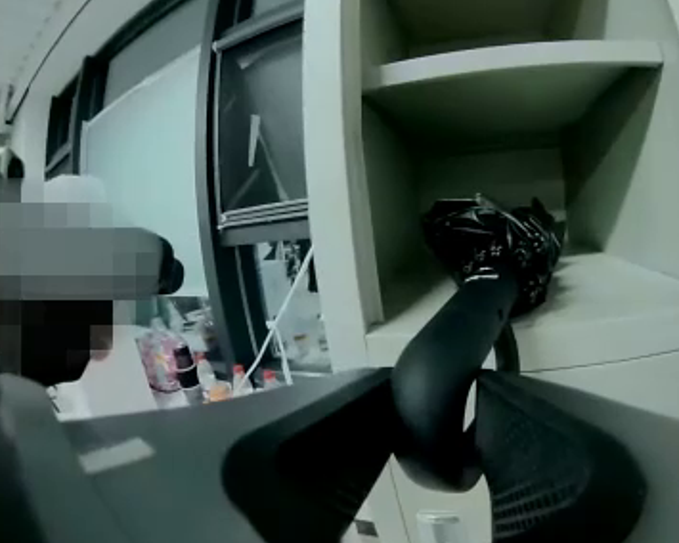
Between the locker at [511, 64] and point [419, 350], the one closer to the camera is point [419, 350].
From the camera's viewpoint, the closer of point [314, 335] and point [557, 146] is point [557, 146].
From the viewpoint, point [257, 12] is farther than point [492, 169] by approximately 63 cm.
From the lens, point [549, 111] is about 26 cm away.
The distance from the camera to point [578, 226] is 36 cm.
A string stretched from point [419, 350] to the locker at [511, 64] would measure 22 cm.
